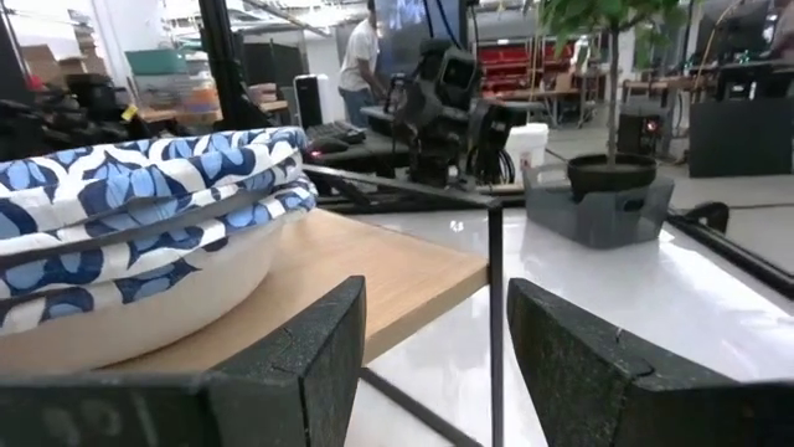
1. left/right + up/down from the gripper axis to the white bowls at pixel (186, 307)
You'd move 93 mm to the left and 28 mm down.
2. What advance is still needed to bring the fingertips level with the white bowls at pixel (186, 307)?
Still 37 mm.
